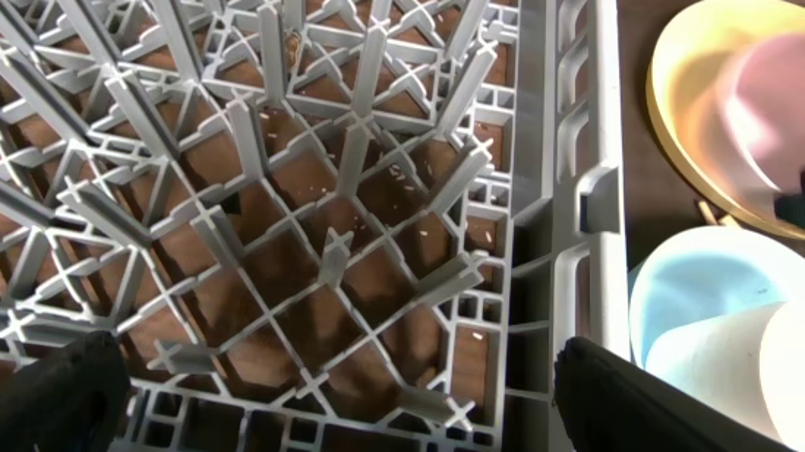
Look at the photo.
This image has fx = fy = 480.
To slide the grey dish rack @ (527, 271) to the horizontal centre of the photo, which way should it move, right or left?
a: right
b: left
b

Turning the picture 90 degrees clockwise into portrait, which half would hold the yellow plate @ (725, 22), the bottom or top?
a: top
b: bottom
b

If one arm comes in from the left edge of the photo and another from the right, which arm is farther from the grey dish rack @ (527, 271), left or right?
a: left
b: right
a

